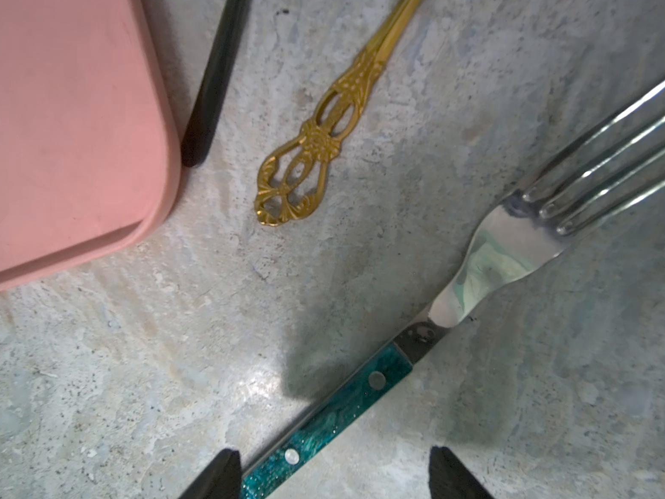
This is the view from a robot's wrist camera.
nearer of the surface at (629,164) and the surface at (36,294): the surface at (629,164)
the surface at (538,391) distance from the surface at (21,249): 21.6 centimetres
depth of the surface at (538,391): 10.6 centimetres
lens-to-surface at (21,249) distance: 12.2 centimetres
